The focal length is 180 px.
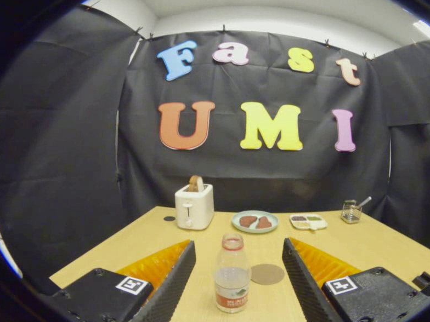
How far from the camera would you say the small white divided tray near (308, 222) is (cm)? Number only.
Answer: 63.1
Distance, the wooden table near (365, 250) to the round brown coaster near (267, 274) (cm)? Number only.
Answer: 33.8
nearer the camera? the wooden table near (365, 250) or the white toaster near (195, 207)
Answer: wooden table
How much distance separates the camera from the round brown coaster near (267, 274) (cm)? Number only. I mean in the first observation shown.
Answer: 33.8
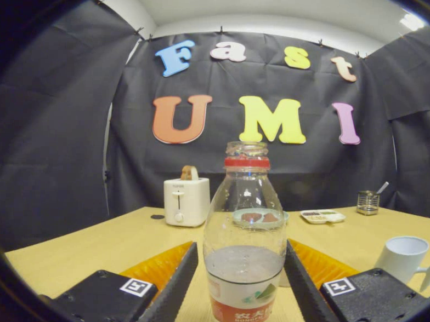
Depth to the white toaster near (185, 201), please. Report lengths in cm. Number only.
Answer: 52.1
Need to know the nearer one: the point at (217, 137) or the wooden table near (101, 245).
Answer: wooden table near (101, 245)
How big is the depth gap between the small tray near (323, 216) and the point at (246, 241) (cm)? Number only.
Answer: 41.7
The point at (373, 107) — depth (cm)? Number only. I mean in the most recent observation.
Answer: 81.9
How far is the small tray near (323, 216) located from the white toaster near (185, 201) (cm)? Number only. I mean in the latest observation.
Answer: 47.1
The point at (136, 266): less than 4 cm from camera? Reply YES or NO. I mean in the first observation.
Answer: NO
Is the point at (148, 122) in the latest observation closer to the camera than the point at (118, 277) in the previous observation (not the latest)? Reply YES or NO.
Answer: NO
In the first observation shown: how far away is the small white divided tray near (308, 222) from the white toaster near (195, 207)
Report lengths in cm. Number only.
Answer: 47.0
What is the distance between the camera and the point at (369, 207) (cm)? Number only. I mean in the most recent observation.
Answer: 48.4
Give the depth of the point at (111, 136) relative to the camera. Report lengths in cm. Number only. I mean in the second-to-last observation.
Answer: 90.9
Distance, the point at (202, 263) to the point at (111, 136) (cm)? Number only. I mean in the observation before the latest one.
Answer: 89.4
